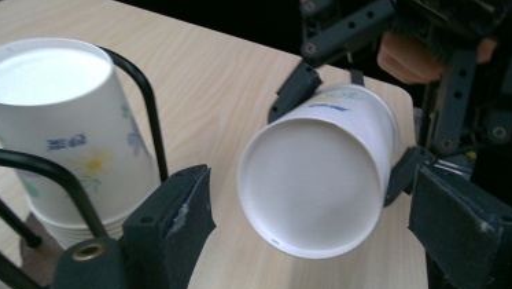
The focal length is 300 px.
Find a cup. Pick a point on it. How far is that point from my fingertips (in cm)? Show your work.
Where the fingertips would meet: pixel (308, 183), depth ≈ 11.4 cm
Cup: pixel (316, 163), depth ≈ 10.6 cm
Forward = object depth - fingertip depth = 10.6 - 11.4 = -0.8 cm
Right of the fingertips ≈ 0.2 cm
Down from the fingertips ≈ -0.8 cm
Distance = √(forward² + right² + down²) = √((-0.8)² + 0.2² + (-0.8)²) = 1.1 cm
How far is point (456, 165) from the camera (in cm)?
139.4
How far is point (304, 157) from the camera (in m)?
0.106
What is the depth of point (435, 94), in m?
0.157
